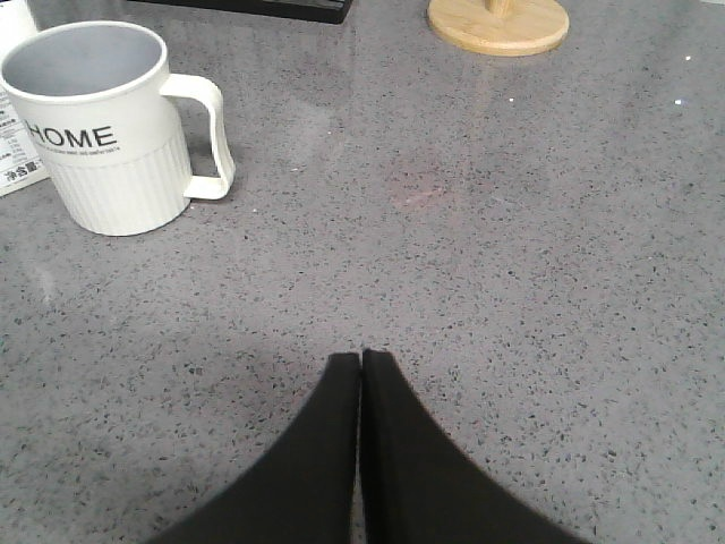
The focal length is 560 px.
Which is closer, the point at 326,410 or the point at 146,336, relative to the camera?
the point at 326,410

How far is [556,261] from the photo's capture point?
1.098ft

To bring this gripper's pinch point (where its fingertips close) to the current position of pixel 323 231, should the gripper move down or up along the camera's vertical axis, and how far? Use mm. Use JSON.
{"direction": "up", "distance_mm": 49}

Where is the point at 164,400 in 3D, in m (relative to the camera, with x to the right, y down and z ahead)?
(-0.092, 0.067, 0.267)

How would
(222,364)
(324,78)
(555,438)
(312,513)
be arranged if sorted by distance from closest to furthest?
(312,513), (555,438), (222,364), (324,78)

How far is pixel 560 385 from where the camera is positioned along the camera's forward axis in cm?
27.8

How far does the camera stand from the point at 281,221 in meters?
0.350

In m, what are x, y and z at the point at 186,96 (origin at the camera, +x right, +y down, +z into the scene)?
(-0.092, -0.086, 0.297)

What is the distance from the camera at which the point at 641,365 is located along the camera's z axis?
11.32 inches

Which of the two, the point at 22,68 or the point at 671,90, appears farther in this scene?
the point at 671,90

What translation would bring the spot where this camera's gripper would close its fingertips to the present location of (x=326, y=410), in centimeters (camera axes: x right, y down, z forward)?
(-0.8, -0.8, -2.8)

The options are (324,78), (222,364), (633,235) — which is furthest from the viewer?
(324,78)

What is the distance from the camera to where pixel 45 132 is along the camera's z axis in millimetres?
281

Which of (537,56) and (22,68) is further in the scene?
(537,56)

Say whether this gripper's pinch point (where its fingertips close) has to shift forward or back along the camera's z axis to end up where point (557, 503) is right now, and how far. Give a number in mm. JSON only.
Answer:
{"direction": "forward", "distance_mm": 123}

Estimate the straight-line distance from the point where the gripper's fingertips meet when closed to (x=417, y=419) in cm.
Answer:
3.5

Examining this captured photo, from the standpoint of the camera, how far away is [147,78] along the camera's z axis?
0.281 metres

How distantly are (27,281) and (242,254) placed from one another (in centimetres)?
11.8

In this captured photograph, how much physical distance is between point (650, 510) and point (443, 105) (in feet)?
1.018

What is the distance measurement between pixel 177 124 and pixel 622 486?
0.289 metres

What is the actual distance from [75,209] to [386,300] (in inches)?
7.39

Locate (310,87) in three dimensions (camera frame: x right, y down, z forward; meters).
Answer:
(-0.039, -0.139, 0.455)

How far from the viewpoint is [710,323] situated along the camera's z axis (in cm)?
30.7

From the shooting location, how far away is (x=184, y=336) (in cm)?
29.1

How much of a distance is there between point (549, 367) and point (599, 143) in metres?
0.207

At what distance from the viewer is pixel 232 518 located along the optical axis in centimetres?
6.1

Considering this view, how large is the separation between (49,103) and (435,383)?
22.9 cm
